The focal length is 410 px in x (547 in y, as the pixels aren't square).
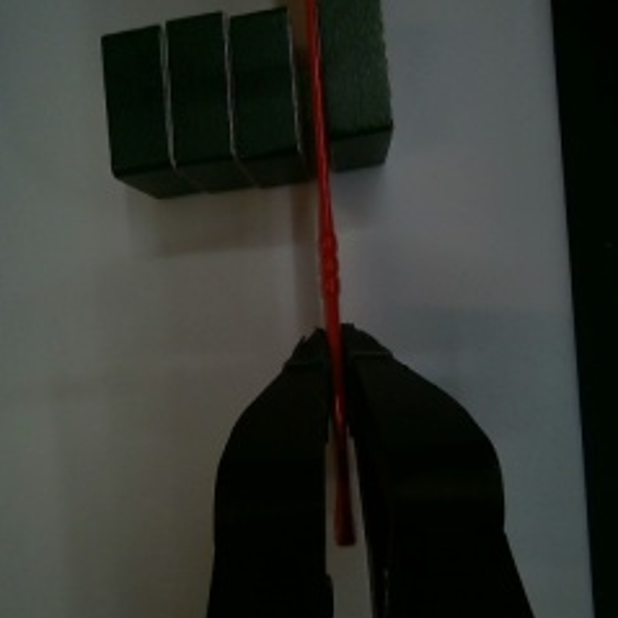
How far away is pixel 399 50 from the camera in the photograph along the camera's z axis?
155 millimetres

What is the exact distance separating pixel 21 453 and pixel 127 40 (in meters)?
0.140

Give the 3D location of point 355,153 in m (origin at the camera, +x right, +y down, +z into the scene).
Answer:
(0.016, -0.040, 0.139)

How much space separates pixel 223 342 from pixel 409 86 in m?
0.106

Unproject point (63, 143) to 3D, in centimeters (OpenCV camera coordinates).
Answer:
(-10.4, -5.3, 17.2)

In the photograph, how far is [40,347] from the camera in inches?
6.91

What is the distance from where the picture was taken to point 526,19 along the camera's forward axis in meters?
0.150

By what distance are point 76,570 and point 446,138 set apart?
8.11 inches

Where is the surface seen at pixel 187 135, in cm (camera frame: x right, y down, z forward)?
(-3.8, -4.1, 12.7)

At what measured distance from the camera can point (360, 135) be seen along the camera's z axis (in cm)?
12.4

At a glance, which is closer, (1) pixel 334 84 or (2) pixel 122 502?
(1) pixel 334 84

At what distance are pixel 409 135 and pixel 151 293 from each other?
0.379ft

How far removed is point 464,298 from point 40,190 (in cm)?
18.0

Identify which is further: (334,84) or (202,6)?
(202,6)

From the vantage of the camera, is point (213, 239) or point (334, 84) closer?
point (334, 84)

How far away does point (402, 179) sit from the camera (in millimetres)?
157

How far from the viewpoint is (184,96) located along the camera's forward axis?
126 millimetres

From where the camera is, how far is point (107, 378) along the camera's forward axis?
0.566 feet

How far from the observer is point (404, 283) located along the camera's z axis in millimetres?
158

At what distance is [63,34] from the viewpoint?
0.170 metres

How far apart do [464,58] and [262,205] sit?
89mm
